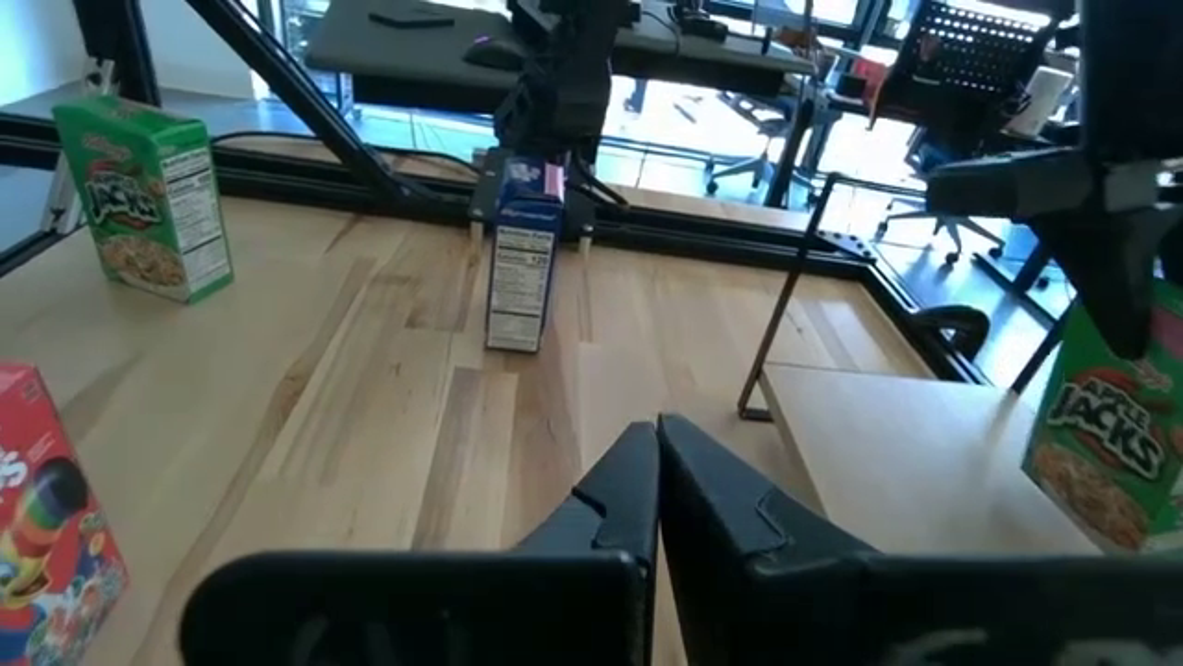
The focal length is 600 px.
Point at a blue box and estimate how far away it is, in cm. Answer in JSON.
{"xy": [527, 221], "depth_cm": 38.2}
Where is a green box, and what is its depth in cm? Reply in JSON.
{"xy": [1102, 465], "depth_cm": 29.6}
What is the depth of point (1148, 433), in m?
0.27
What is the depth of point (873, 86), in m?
2.11
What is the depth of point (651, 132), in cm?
342.6
